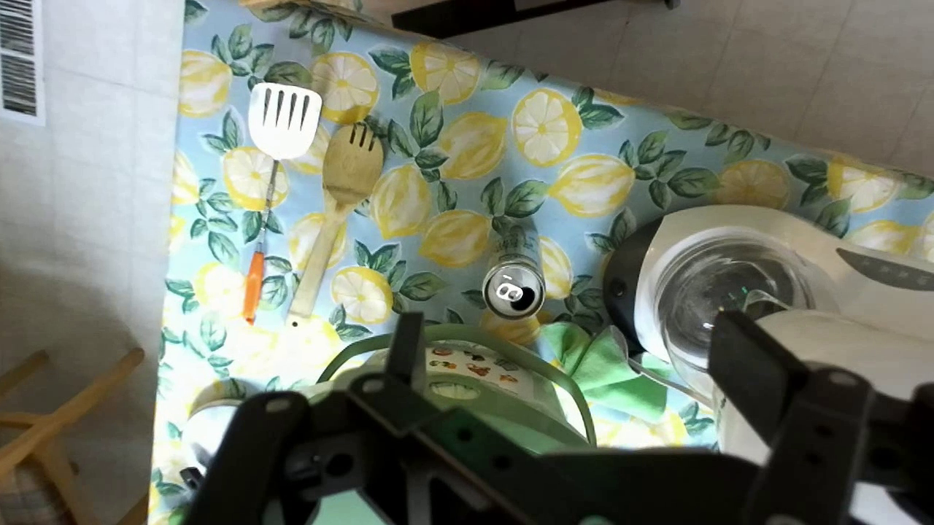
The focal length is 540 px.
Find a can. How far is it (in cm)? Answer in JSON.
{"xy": [514, 283], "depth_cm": 46.6}
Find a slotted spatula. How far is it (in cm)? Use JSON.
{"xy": [283, 104], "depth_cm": 57.0}
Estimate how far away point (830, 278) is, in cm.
43.8
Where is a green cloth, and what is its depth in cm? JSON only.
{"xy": [617, 389], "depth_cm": 61.5}
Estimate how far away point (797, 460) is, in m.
0.085
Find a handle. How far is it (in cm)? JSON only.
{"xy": [254, 278], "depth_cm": 66.1}
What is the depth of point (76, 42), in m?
1.396
